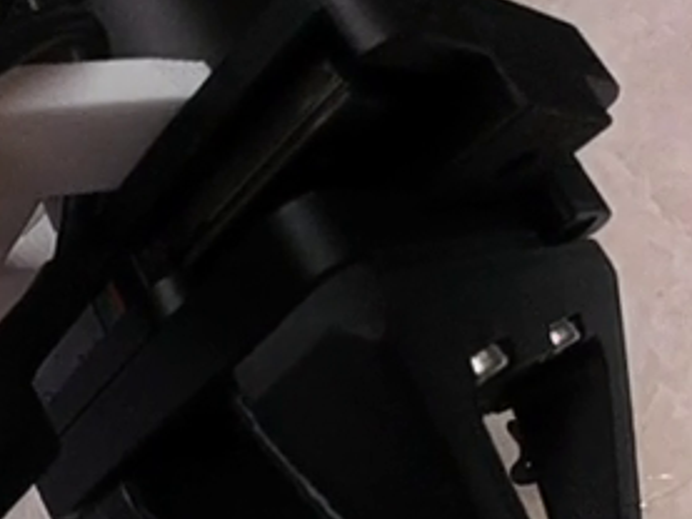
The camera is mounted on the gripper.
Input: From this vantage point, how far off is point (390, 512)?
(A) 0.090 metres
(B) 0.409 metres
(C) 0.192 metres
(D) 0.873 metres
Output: (A)
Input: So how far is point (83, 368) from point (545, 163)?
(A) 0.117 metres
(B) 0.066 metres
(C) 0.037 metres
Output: (B)
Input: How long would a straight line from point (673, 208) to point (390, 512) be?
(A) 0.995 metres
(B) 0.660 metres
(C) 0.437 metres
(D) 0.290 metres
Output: (D)
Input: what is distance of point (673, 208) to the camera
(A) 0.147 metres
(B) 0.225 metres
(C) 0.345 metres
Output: (C)
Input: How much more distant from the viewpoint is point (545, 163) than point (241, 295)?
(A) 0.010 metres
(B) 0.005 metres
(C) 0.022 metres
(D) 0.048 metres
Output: (C)
